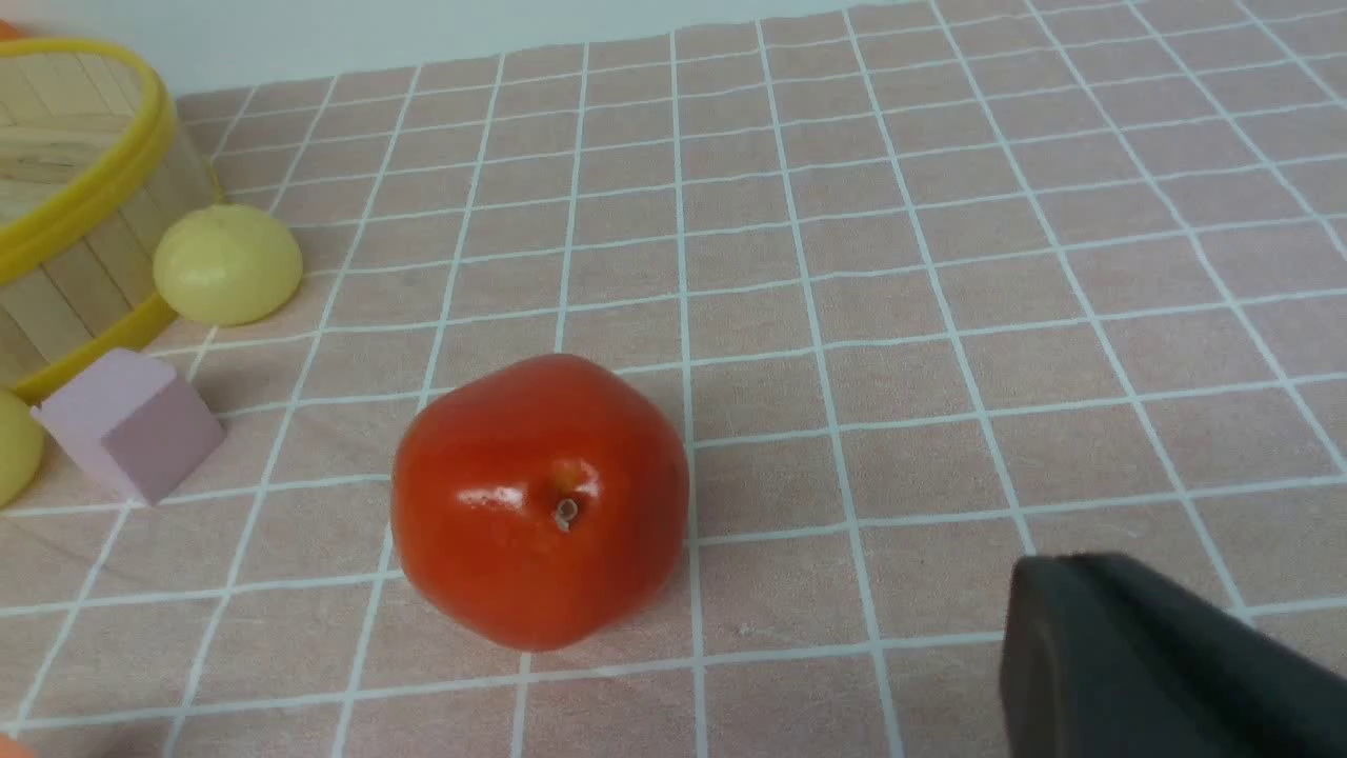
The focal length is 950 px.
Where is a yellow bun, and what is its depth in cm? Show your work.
Position in the image: (227, 263)
Edges: (227, 203), (227, 326)
Apparent size = 326 - 203 = 123 px
Actual size ≈ 4.9 cm
Distance from the camera = focal length * actual size / apparent size = 950 * 4.9 / 123 = 37.8 cm
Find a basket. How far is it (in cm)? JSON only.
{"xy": [74, 275], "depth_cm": 35.4}
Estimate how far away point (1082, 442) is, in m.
0.293
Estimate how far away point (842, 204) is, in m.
0.396
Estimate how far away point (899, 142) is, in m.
0.423
